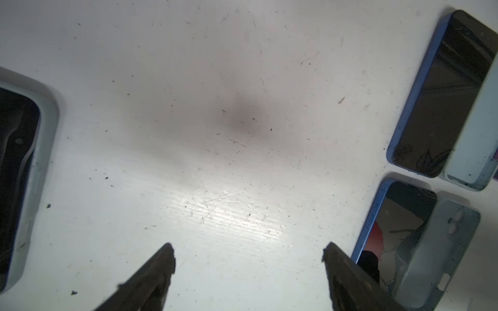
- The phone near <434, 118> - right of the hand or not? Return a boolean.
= true
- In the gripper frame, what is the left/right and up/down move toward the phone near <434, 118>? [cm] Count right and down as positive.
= 19.5, -3.6
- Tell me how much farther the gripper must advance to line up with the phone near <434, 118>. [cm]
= 11.2
